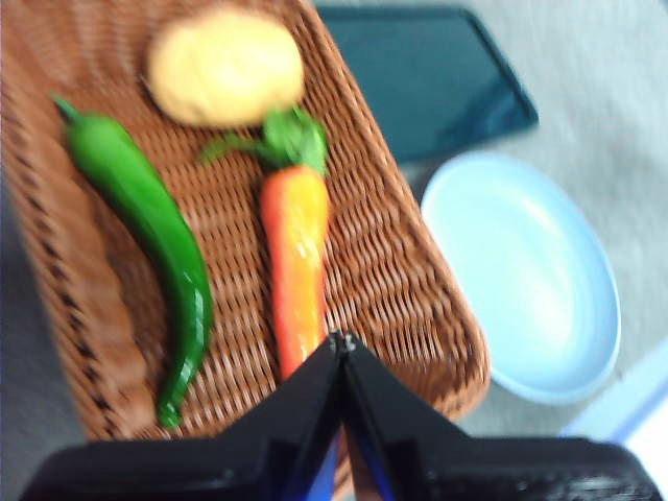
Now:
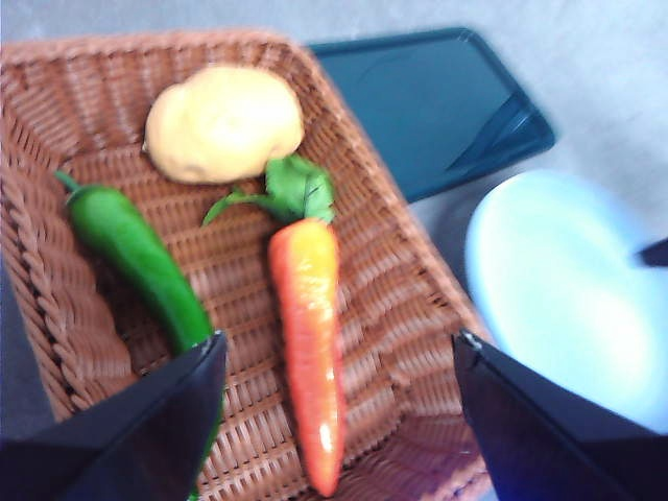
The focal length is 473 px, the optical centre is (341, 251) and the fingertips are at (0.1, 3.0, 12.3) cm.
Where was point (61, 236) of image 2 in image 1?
[59, 161]
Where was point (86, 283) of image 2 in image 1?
[81, 208]
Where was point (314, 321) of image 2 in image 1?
[302, 265]
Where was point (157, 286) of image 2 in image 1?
[153, 219]
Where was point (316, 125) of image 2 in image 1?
[317, 80]
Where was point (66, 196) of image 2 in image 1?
[64, 123]
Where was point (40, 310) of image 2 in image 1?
[40, 224]
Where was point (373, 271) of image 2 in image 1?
[360, 226]
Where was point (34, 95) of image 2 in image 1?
[36, 17]
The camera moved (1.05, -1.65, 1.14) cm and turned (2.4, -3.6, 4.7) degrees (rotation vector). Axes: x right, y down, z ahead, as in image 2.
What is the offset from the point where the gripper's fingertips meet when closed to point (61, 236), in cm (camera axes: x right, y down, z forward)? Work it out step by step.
Match in image 1: (59, 161)
Lens distortion: small
With the camera's turn undone = (59, 161) rotated by (-2.4, 3.6, -4.7) degrees = (94, 205)
Disparity in x = 94 - 61 = 33 px
Pixels from centre = 94 - 341 = -247 px
Depth = (focal length * move right - pixels from centre * move ahead) / disparity = (473 * 1.05 - (-247) * 1.14) / 33 = (496.65 - (-281.58)) / 33 = 778.23 / 33 = 23.6 cm
Right of the camera = (x - centre x) * depth / focal length = (61 - 341) * 23.6 / 473 = -14.0 cm
Down from the camera = (y - centre y) * depth / focal length = (236 - 251) * 23.6 / 473 = -0.7 cm
From the fingertips = (right, down, depth) - fingertips = (-14.0, -0.7, 23.6) - (0.1, 3.0, 12.3) = (-14.1, -3.7, 11.3) cm
Would closing now pinch that exact spot? no
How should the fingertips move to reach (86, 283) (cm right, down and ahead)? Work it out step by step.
Match in image 1: (81, 208)
Lens distortion: small
With the camera's turn undone = (81, 208) rotated by (-2.4, 3.6, -4.7) degrees = (117, 248)
Disparity in y = 248 - 283 = -35 px
Pixels from centre = 248 - 251 = -3 px
Depth = (focal length * move down - pixels from centre * move ahead) / disparity = (473 * (-1.65) - (-3) * 1.14) / (-35) = (-780.45 - (-3.42)) / (-35) = -777.03 / (-35) = 22.2 cm
Right of the camera = (x - centre x) * depth / focal length = (86 - 341) * 22.2 / 473 = -12.0 cm
Down from the camera = (y - centre y) * depth / focal length = (283 - 251) * 22.2 / 473 = 1.5 cm
From the fingertips = (right, down, depth) - fingertips = (-12.0, 1.5, 22.2) - (0.1, 3.0, 12.3) = (-12.1, -1.5, 9.9) cm
Would closing now pinch that exact spot? no
